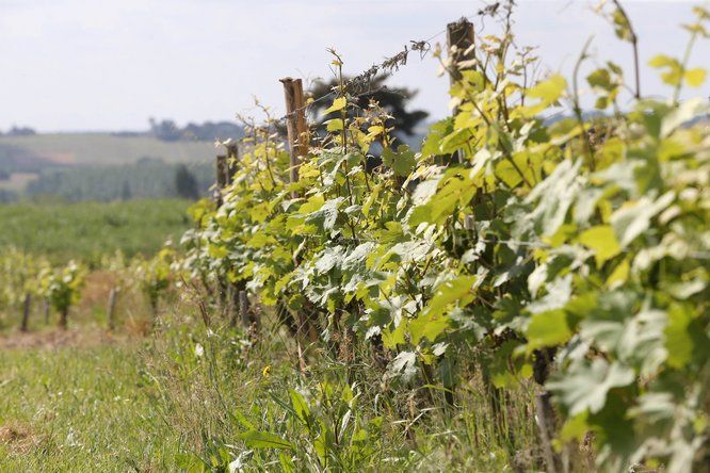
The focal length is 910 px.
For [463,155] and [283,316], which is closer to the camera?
[463,155]

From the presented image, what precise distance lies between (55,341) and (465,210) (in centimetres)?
1103

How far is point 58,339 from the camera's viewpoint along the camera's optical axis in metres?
14.0

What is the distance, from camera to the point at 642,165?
2172 mm

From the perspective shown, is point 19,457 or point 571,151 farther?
point 19,457

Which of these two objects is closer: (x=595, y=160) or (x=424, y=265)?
(x=595, y=160)

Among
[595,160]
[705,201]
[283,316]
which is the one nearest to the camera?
[705,201]

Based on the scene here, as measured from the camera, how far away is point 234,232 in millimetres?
8500

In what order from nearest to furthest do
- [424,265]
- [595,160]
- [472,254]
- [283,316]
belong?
[595,160] < [472,254] < [424,265] < [283,316]

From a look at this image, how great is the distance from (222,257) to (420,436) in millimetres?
5154

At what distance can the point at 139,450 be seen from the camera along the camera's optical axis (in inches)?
196

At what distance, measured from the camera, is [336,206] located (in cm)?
497

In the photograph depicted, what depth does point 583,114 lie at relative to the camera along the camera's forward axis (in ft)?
9.27

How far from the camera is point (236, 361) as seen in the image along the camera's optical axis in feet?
21.8

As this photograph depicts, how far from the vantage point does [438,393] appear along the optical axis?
4.22 m

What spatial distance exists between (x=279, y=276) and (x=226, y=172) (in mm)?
3264

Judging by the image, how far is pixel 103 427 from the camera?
590cm

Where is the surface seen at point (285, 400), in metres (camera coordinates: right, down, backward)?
(-0.37, 0.87, -4.85)

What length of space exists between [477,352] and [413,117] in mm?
29831

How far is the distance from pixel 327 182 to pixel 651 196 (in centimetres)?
322

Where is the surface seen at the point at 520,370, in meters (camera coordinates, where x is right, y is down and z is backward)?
(0.61, 0.49, -3.33)

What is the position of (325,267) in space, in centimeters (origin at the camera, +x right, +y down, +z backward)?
(-16, 18, -505)

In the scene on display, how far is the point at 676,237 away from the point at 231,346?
16.7ft
